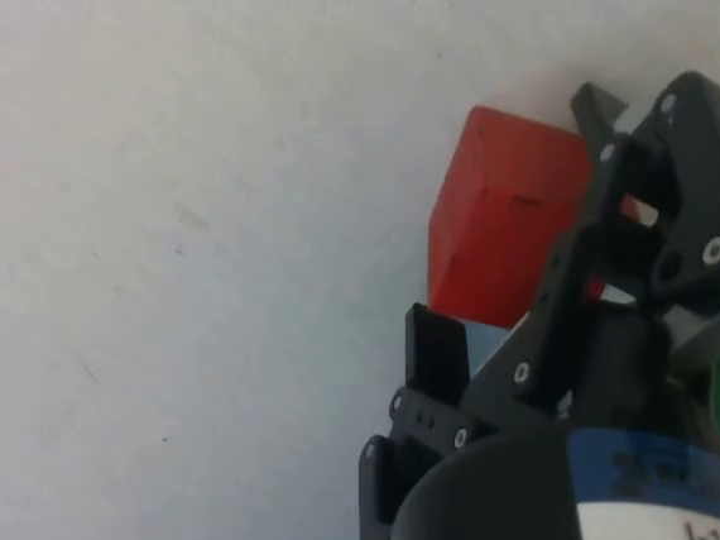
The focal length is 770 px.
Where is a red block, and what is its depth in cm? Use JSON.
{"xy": [518, 176], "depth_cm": 21.8}
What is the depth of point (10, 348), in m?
0.322
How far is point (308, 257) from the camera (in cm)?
28.7
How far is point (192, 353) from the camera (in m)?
0.322
